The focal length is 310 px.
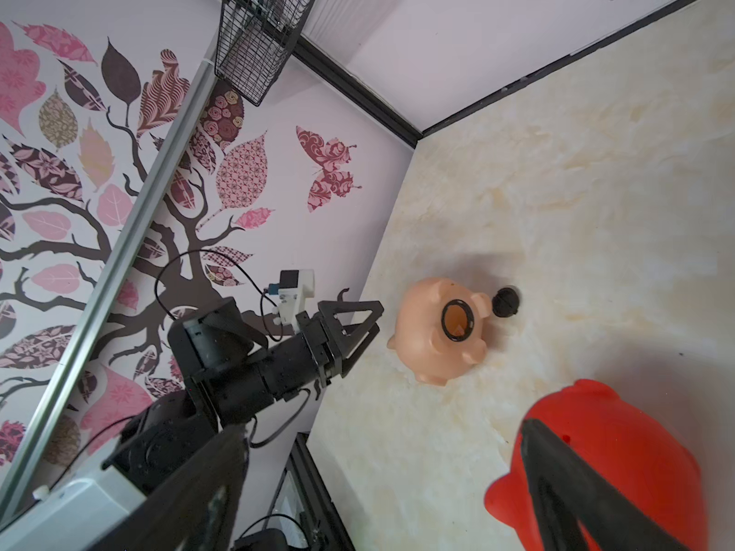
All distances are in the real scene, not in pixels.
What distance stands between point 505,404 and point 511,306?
103mm

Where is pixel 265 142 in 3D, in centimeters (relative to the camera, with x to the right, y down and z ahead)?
(-21.6, -26.6, 66.4)

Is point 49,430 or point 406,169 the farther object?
point 406,169

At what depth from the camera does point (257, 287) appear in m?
0.671

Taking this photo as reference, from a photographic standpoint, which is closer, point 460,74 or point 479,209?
point 479,209

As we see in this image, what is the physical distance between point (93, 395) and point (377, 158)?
717 millimetres

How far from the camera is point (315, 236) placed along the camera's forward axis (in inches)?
28.30

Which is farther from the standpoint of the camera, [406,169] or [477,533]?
[406,169]

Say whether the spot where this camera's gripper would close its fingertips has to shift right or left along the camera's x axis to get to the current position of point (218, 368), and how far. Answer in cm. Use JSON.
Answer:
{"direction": "left", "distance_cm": 15.3}

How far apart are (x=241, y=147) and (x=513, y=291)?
58.3 cm

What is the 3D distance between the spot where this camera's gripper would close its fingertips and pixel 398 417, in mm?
403

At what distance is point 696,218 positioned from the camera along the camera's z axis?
0.244 m

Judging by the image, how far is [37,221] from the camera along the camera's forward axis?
20.54 inches

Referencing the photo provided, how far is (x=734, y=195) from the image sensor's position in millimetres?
229

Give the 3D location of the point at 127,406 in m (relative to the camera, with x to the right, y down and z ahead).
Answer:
(-0.431, 0.219, 0.585)

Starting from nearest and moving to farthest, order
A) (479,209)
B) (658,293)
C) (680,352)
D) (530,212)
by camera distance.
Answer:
(680,352), (658,293), (530,212), (479,209)

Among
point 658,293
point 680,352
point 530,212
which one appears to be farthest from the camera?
point 530,212

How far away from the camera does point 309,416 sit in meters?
0.737

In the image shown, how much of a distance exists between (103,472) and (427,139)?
743 mm

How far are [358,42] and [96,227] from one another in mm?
573

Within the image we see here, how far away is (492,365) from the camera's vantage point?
36.2cm

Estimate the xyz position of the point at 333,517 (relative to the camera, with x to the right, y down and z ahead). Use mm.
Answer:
(-53, 363, 513)

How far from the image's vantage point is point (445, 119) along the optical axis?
2.256 ft

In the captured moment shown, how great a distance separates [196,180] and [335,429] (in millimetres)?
525

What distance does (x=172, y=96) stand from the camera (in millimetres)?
591

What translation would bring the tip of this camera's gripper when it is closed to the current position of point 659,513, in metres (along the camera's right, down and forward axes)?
(0.143, 0.065, 0.056)

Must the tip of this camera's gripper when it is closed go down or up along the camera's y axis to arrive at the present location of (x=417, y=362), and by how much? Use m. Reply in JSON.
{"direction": "down", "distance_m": 0.042}
